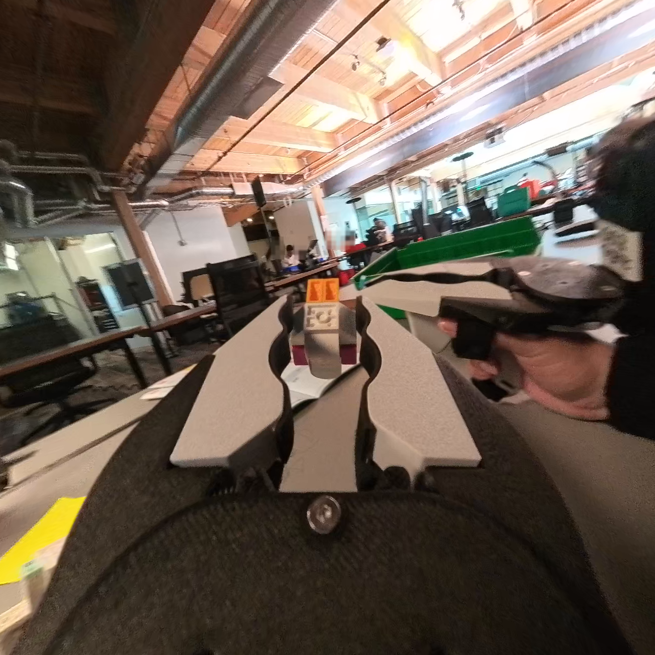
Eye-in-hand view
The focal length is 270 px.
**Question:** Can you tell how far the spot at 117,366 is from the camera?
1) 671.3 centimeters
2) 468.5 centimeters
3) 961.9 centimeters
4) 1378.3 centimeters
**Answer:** 2

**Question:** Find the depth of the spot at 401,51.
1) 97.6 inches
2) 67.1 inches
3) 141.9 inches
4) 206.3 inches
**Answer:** 3

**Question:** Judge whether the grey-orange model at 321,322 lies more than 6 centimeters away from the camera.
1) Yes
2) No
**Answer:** 1

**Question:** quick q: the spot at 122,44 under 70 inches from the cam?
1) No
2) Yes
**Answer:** 1

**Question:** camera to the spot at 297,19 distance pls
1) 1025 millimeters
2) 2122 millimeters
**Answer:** 2

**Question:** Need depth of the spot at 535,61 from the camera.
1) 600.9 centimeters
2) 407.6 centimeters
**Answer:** 2

